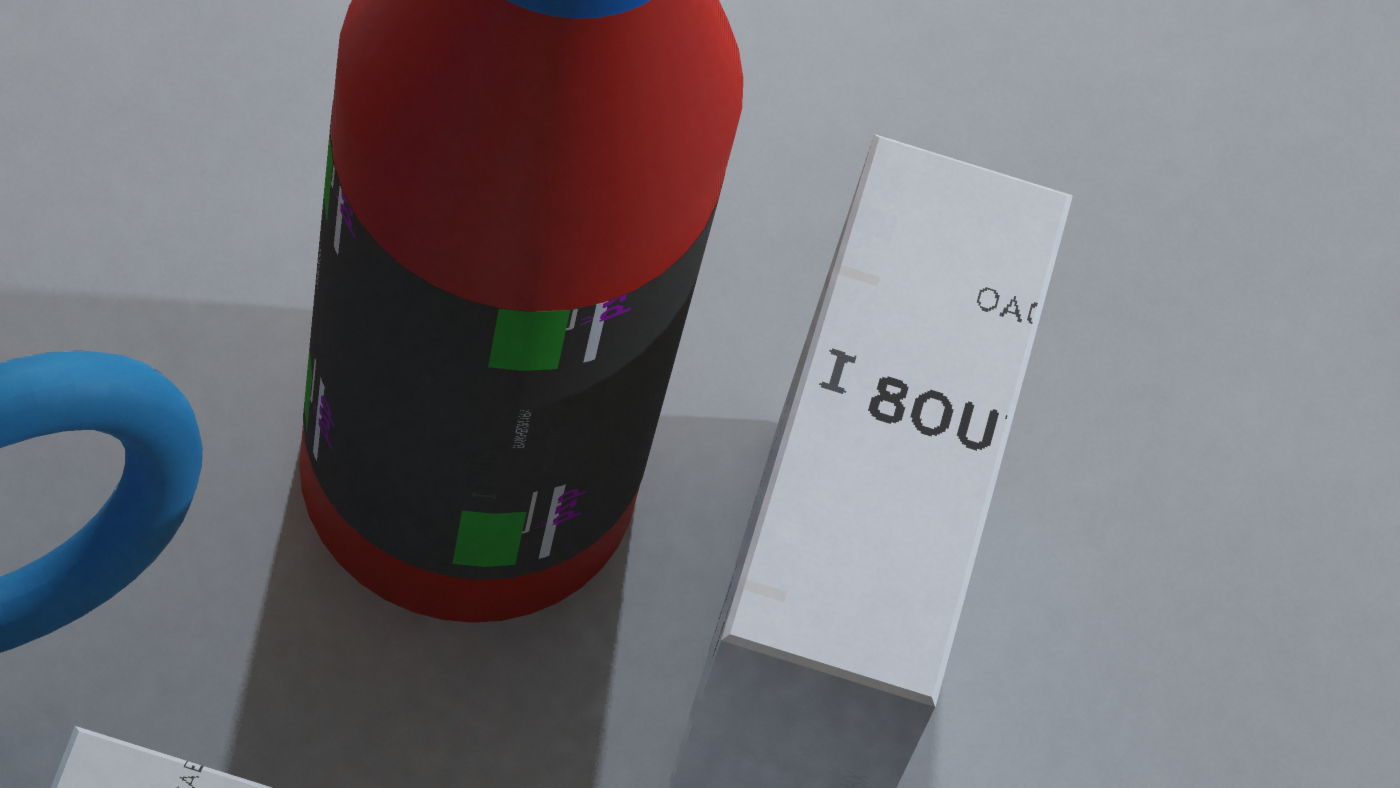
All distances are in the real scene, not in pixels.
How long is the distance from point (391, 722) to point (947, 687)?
0.267 feet

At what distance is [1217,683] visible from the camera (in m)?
0.563

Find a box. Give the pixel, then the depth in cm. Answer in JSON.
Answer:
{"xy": [876, 481], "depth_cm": 47.6}

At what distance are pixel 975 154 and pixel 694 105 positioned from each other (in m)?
0.153

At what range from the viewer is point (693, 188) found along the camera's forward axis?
0.461 meters

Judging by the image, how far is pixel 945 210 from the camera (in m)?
0.496

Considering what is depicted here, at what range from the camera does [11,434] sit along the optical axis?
0.461 meters

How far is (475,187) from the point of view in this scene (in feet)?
1.480

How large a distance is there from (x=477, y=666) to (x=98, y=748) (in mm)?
109

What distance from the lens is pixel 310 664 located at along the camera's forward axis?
0.545m

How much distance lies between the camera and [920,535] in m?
0.474

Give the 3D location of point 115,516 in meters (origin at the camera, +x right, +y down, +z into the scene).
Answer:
(-0.077, 0.016, 0.504)

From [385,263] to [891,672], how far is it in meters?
0.080

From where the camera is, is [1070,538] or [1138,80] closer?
[1070,538]

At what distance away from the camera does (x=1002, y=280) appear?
0.493 m

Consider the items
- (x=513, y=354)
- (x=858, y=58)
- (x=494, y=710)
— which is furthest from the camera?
(x=858, y=58)

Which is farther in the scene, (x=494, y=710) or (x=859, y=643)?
(x=494, y=710)

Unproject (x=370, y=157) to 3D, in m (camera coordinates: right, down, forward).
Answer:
(-0.040, -0.028, 0.458)
